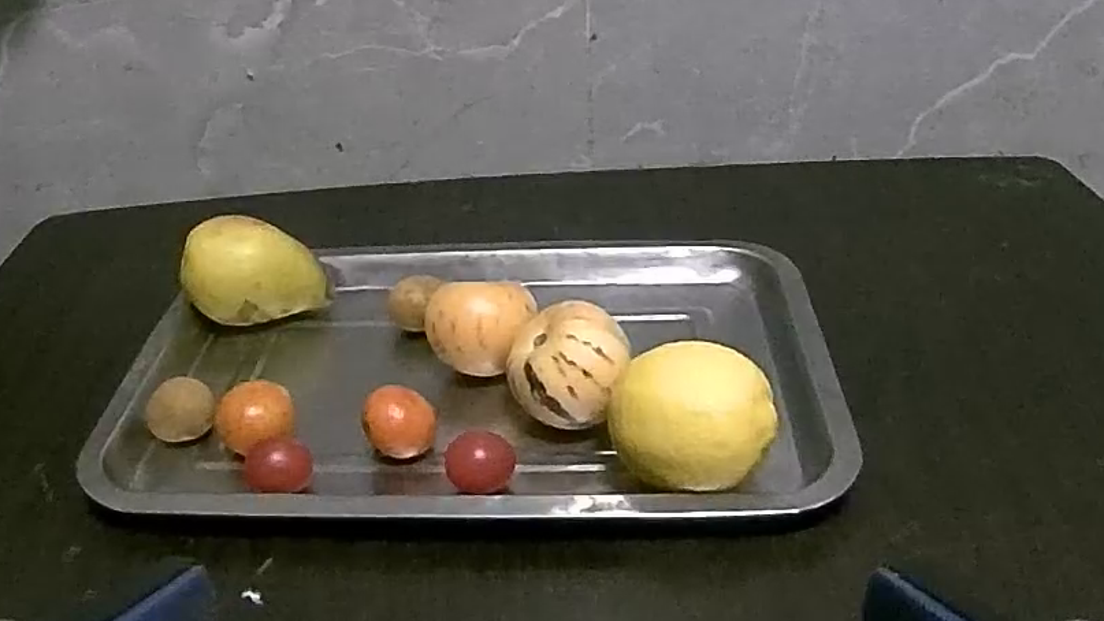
To grasp the green pear at (x=248, y=271), what opening width is needed in cm? Digits only.
6.7
which one closer to camera, the lemon at (x=688, y=415) or the dark table at (x=1078, y=401)?
lemon
From this vantage point, how far off is the steel tray at (x=784, y=294) in cm? Digits only.
43.3
I need the actual distance from the green pear at (x=248, y=271) to the steel tray at (x=784, y=294), not the on-screen one. (in cm) Digits only.
23.3
